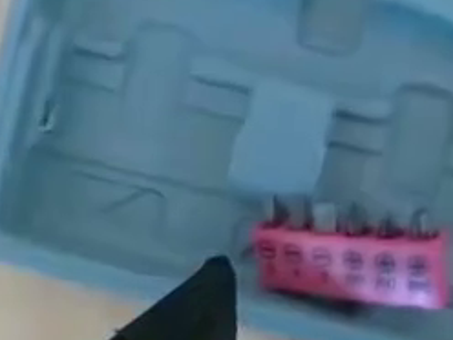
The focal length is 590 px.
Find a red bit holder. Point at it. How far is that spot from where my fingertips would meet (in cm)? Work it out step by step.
Where the fingertips would meet: pixel (361, 296), depth ≈ 10.9 cm
Red bit holder: pixel (369, 269), depth ≈ 13.8 cm
Ahead = object depth - fingertip depth = 13.8 - 10.9 = 2.9 cm
Right of the fingertips ≈ 0.5 cm
Down from the fingertips ≈ -0.1 cm
Total distance = sqrt(ahead^2 + right^2 + down^2) = sqrt(2.9^2 + 0.5^2 + (-0.1)^2) = 2.9 cm
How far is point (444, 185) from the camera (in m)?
0.151
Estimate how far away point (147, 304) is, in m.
0.162
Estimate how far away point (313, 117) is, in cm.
14.7
